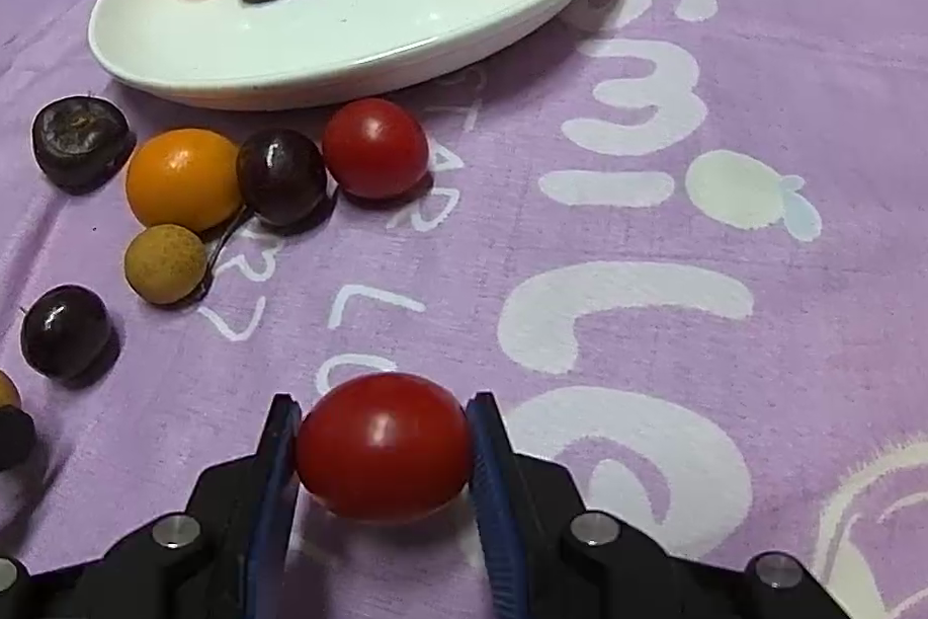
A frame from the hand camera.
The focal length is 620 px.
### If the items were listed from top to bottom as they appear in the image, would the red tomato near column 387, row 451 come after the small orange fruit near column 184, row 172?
Yes.

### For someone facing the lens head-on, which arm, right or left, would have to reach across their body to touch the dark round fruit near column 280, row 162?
Left.

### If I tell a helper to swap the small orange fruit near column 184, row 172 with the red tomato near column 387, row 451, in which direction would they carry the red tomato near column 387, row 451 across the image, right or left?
Left.

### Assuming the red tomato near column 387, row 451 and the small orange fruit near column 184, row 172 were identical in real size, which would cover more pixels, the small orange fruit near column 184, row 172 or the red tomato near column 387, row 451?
The red tomato.

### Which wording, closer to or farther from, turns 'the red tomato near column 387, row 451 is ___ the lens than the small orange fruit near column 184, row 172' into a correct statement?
Closer to.

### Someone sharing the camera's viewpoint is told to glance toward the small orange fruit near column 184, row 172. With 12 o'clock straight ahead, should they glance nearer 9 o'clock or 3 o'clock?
9 o'clock.

